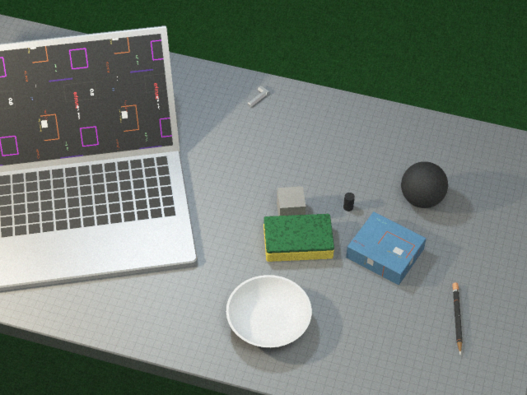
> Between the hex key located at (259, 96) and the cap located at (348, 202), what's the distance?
0.8 ft.
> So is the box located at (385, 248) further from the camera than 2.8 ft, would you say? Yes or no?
Yes.
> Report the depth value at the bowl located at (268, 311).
5.1 ft.
